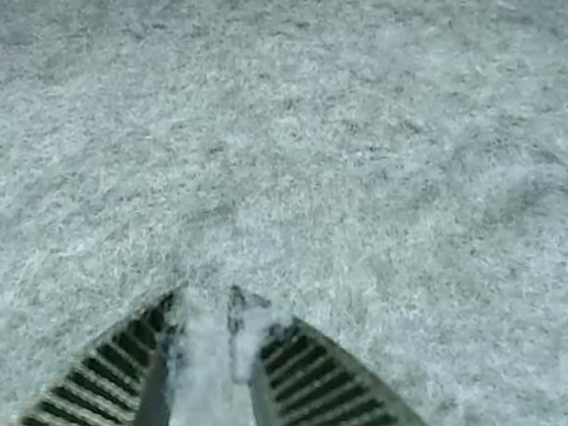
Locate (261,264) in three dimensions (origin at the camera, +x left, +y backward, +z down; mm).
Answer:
(7, -200, 16)

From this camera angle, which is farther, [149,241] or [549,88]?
[549,88]

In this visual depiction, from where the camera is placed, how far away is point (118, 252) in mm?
198

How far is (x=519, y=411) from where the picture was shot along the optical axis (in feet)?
0.600

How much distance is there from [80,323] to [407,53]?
16.1 cm

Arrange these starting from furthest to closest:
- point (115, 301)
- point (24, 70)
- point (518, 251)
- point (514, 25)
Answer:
1. point (514, 25)
2. point (24, 70)
3. point (518, 251)
4. point (115, 301)

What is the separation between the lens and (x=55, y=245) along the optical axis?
198 mm

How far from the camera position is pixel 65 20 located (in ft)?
0.831

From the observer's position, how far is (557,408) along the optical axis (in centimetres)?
18.4

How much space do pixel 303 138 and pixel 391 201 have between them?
0.128ft

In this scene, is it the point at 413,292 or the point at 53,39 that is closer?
the point at 413,292

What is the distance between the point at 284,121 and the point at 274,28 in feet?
0.161

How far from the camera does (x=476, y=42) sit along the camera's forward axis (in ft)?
0.857

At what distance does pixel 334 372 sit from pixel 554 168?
6.21 inches

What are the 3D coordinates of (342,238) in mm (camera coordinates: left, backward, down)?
(-19, -207, 8)

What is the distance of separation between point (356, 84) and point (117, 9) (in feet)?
0.342

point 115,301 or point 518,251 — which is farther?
point 518,251

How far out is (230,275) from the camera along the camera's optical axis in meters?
0.197

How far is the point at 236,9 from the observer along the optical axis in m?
0.263

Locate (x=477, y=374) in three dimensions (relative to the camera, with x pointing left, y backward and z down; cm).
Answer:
(-5.5, -18.7, 4.6)

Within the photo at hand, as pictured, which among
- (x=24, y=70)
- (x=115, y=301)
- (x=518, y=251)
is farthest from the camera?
(x=24, y=70)

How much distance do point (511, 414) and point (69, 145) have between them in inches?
6.47

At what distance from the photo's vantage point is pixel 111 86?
23.6 centimetres
